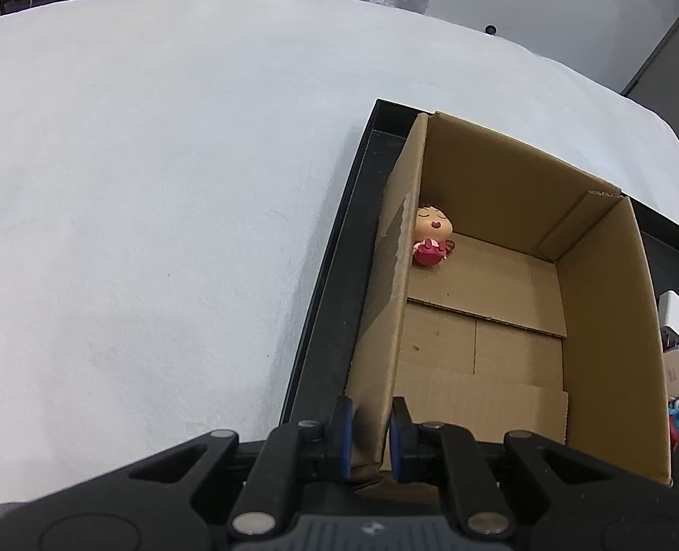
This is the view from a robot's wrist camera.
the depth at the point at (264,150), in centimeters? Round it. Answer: about 32 centimeters
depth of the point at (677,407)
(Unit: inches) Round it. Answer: about 10 inches
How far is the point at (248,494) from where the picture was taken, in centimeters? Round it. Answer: about 6 centimeters
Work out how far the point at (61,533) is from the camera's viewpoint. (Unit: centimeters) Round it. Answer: about 4 centimeters
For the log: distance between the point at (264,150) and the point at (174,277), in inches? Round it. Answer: about 5 inches
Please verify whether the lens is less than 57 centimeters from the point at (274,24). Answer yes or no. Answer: yes
